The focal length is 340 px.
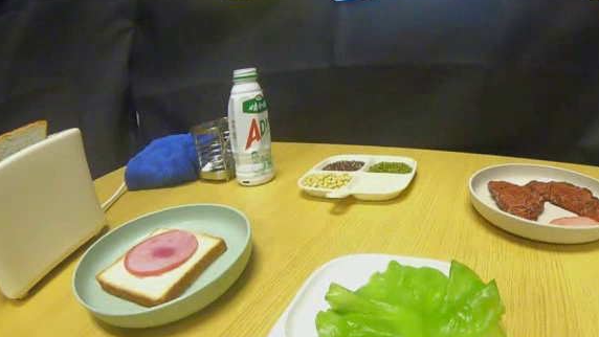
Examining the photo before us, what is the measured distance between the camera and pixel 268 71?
80.0cm

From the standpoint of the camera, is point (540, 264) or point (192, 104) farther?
point (192, 104)

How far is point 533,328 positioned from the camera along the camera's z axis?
0.532 feet

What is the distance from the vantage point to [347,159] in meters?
0.595

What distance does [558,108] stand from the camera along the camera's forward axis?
1.568ft

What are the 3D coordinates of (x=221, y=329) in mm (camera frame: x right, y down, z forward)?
(-72, 131, 227)

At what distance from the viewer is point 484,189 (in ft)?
1.270

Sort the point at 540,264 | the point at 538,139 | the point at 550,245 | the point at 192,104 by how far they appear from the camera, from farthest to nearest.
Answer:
the point at 192,104 > the point at 538,139 > the point at 550,245 > the point at 540,264

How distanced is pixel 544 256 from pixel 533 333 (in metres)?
0.121

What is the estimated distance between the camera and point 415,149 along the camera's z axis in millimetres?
658

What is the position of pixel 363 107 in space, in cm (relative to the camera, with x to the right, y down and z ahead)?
(12.7, -14.7, 69.0)

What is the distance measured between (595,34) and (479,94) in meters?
0.276

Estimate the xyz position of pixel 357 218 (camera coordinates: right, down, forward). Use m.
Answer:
(0.070, 0.069, 0.404)

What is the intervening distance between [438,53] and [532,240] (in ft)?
1.477

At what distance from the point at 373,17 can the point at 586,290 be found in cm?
65.3

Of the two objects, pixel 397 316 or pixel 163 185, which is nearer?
pixel 397 316

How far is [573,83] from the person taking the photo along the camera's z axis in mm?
447

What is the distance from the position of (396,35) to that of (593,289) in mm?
602

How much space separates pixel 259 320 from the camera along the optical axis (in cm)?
23.3

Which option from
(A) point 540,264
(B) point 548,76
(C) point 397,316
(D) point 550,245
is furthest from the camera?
(B) point 548,76

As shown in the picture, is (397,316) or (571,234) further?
(571,234)

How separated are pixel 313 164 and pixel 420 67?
0.294 meters

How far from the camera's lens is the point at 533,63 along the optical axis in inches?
18.82
